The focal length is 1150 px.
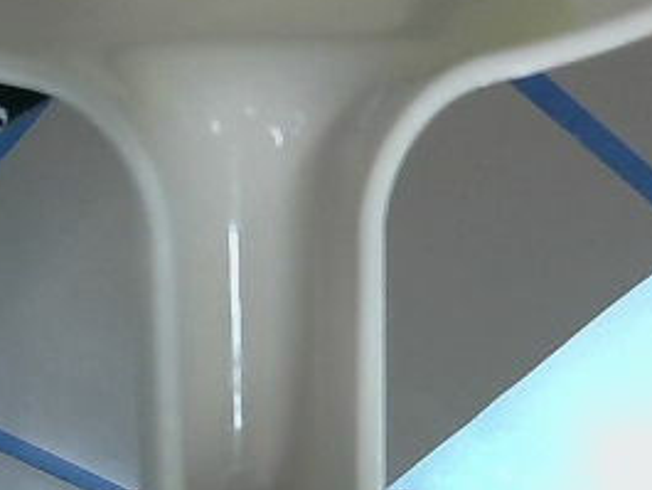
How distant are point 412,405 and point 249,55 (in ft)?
1.11

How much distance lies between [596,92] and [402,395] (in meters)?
0.14

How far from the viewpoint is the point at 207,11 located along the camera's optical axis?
0.17m

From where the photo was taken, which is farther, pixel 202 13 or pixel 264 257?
pixel 202 13

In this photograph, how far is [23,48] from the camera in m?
0.14

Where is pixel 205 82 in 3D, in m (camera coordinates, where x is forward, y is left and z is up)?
(0.143, 0.015, 0.020)

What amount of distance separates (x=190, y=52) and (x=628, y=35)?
5.5 centimetres

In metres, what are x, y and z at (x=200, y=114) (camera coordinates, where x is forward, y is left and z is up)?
(0.142, 0.016, 0.016)

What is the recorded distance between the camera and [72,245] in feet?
1.27

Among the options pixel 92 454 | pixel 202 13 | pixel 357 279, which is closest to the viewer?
pixel 357 279

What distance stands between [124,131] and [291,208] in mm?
23

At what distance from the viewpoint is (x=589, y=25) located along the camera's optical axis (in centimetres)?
15.1

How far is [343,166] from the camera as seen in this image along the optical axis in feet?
0.47

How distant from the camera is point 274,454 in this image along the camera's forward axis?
14.5cm

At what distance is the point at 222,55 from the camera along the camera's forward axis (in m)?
0.15

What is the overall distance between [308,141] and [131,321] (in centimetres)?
27.8

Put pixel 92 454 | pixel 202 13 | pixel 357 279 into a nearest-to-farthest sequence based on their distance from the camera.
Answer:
pixel 357 279 → pixel 202 13 → pixel 92 454

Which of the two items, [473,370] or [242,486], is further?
[473,370]

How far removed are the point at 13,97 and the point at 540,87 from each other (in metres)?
0.20

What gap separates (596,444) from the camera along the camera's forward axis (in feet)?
5.83

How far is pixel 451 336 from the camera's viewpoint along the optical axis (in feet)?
1.49

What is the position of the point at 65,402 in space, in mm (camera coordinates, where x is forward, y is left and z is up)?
(424, 98, -59)
